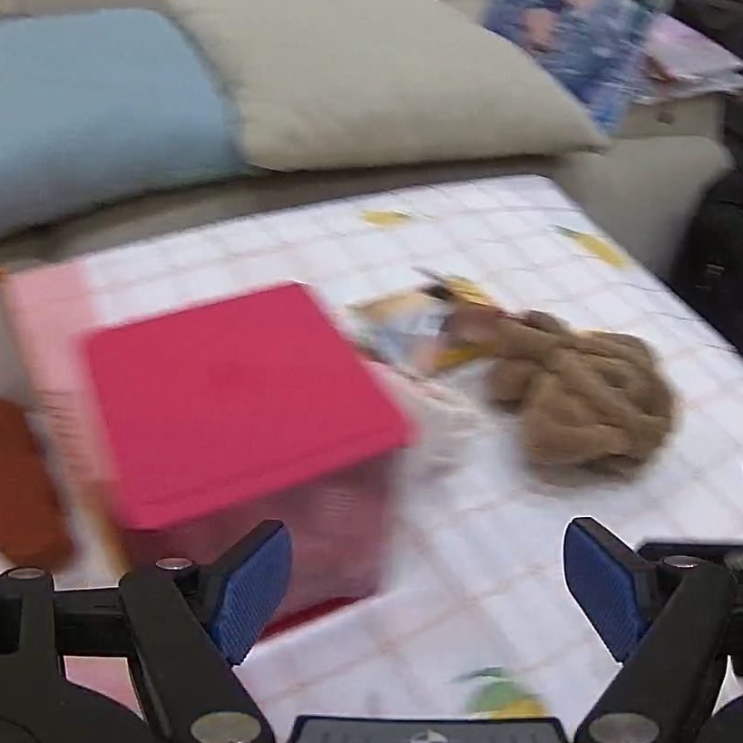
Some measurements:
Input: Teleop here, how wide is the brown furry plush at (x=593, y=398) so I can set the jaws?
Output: 12 centimeters
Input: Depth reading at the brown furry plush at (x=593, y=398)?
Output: 40 centimeters
